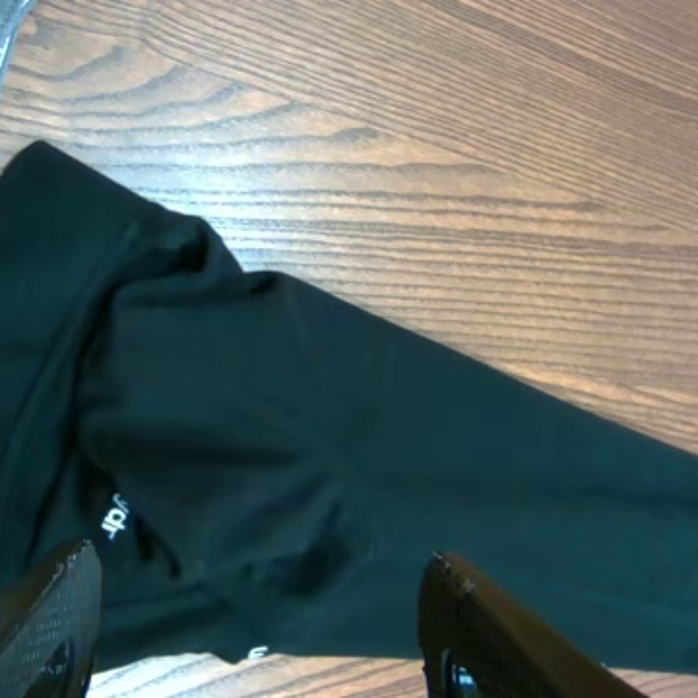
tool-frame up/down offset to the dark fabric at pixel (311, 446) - 12.6 centimeters down
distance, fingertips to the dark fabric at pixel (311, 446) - 25.0 centimeters
